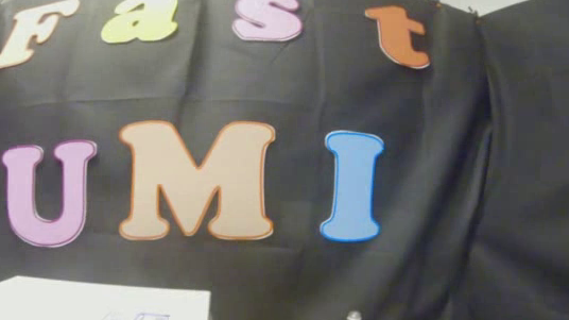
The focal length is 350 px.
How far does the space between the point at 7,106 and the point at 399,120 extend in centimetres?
118.3

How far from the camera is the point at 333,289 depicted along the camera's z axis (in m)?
0.85

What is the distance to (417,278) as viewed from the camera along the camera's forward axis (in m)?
0.90

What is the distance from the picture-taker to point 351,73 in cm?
103.4

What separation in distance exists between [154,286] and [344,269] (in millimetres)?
509

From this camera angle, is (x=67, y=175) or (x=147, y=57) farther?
(x=147, y=57)

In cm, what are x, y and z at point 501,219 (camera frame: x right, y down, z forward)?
(63.9, 14.1, 85.0)

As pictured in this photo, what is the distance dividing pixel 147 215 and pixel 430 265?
0.81m

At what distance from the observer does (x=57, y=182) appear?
2.569 feet

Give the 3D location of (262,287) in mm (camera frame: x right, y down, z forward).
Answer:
(-51, 365, 819)

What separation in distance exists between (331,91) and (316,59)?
13.8 cm

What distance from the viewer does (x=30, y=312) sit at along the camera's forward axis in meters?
0.35

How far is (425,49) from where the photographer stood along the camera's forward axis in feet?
3.65

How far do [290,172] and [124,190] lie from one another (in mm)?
439

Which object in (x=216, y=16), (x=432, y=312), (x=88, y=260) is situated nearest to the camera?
(x=88, y=260)

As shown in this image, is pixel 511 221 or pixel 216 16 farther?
pixel 216 16

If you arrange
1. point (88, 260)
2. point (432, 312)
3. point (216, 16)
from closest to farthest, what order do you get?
point (88, 260), point (432, 312), point (216, 16)

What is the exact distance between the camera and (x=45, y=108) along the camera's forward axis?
0.83m

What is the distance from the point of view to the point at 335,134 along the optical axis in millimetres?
959

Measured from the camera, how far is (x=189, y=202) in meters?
0.85

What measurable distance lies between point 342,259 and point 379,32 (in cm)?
87.4

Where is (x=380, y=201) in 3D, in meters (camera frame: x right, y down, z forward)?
(0.270, 0.119, 0.935)

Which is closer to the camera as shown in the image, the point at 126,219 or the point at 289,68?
the point at 126,219
